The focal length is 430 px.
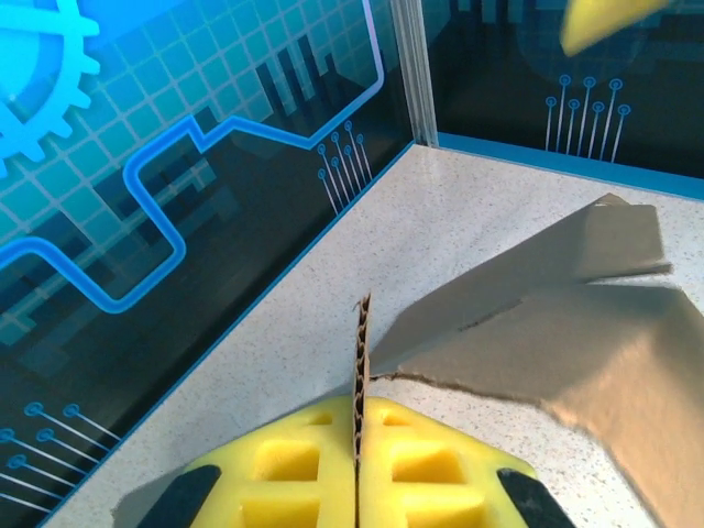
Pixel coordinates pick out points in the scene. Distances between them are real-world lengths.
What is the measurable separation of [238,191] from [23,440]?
0.40 metres

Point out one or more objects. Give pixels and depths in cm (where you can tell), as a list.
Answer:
- bench (484, 209): 70.9 cm
- paper box (572, 352)

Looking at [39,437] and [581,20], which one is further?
[39,437]

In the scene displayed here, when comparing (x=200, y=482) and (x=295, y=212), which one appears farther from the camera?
(x=295, y=212)

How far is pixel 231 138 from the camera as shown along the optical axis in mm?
588

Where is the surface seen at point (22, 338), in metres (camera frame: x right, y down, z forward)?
(-0.364, 0.083, 0.468)

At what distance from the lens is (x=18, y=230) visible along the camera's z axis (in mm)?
435

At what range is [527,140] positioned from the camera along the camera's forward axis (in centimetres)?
78.9

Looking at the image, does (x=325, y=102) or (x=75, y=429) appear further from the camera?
(x=325, y=102)

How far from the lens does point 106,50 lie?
1.456 feet

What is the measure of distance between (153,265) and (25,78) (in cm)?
24.3

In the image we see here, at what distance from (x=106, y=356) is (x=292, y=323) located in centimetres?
25.0

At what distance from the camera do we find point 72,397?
1.740 ft

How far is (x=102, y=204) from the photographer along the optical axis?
489 millimetres

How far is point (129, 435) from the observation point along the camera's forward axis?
1.955ft

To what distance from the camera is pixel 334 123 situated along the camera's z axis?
728mm

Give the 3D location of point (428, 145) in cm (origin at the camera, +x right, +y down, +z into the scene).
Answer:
(16.1, -24.8, 90.3)

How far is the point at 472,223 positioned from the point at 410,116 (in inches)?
12.22
